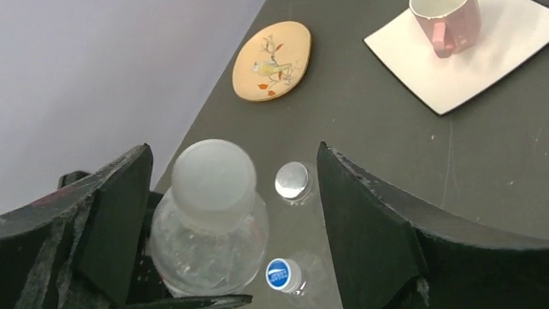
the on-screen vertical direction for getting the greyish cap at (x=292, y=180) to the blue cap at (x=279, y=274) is down
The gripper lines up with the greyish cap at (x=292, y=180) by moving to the right.
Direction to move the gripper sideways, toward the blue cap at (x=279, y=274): right.
